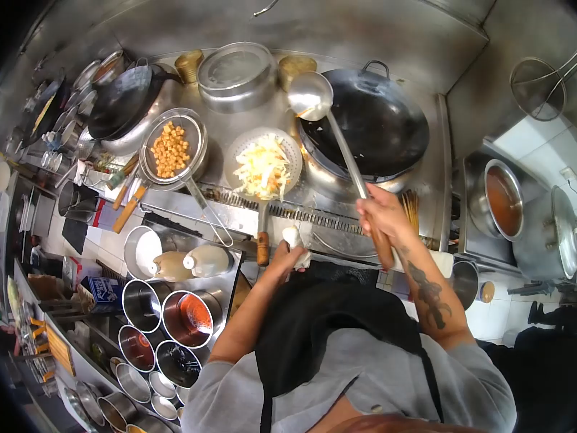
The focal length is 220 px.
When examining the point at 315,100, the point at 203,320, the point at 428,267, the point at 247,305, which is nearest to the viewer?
the point at 428,267

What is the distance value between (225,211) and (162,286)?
355 millimetres

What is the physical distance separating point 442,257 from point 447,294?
0.460 metres

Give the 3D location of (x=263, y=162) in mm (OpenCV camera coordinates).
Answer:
(-85, -179, 717)

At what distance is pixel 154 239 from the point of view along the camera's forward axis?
23.79 inches

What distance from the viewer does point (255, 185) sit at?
28.47 inches

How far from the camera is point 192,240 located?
75.7cm

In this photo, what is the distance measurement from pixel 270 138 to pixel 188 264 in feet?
1.625

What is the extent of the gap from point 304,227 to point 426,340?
499 millimetres

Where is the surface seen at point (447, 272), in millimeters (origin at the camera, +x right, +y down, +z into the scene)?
(580, 207, 639)

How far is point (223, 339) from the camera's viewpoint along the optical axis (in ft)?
1.347

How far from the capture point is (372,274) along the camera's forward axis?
1.395 meters

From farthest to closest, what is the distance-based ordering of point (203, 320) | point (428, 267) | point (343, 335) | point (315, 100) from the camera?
point (203, 320) → point (315, 100) → point (428, 267) → point (343, 335)

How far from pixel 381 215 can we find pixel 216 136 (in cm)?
81.0

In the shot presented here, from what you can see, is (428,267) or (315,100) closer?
(428,267)

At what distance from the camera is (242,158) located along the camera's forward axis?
0.745 meters

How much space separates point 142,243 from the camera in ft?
2.053

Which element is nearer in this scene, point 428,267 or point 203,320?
point 428,267

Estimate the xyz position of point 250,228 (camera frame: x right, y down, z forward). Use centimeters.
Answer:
(-12.8, 3.9, 72.8)

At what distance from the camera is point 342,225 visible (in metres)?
0.781

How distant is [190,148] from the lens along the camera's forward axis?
0.692 meters

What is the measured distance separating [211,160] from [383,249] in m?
0.776
